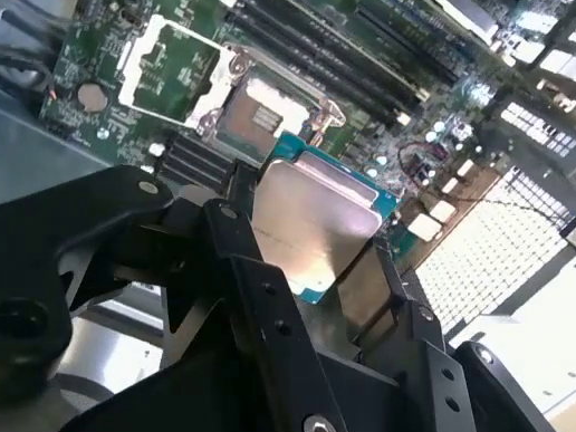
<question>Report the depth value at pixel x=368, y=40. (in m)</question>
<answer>Roughly 0.310m.</answer>
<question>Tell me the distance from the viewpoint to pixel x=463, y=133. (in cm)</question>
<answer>Roughly 34.3cm.</answer>
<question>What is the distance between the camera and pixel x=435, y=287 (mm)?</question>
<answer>Roughly 329mm.</answer>
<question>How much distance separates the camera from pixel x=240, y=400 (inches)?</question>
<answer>Roughly 2.8in.</answer>
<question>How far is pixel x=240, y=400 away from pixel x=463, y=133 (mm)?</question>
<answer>Roughly 323mm.</answer>
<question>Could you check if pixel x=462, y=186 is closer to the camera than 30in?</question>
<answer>Yes.</answer>
